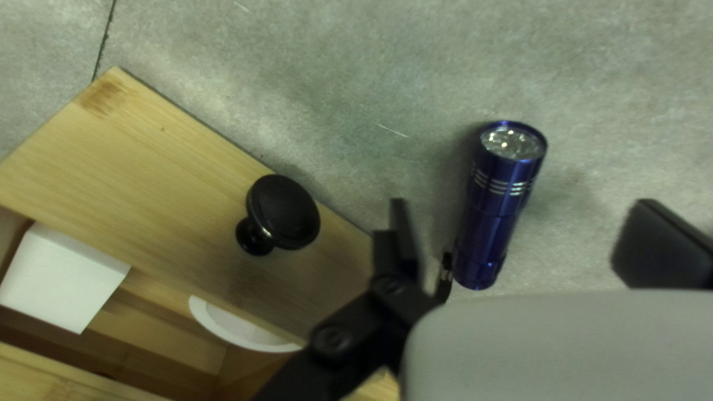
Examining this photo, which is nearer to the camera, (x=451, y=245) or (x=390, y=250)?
(x=390, y=250)

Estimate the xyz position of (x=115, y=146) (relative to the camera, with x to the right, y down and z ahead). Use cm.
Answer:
(-8.4, -1.9, 13.8)

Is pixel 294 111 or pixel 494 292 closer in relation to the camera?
pixel 294 111

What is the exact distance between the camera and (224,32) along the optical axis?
14.6 centimetres

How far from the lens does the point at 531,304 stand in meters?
0.079

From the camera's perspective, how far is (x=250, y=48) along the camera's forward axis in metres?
0.149

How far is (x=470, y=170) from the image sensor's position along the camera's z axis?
0.582ft

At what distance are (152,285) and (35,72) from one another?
0.140 metres

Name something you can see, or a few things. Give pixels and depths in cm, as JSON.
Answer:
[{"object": "drawer", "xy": [186, 197], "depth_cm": 14.7}]

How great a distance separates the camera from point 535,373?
6.6 centimetres

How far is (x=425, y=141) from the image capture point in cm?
17.0

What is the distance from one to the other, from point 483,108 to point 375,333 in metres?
0.100

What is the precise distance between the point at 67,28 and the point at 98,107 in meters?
0.039

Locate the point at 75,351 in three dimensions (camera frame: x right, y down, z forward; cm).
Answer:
(-17.5, 9.4, 24.7)

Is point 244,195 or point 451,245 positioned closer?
point 244,195

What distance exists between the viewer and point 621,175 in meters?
0.170

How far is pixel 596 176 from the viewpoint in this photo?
0.172m

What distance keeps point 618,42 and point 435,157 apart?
0.076 meters
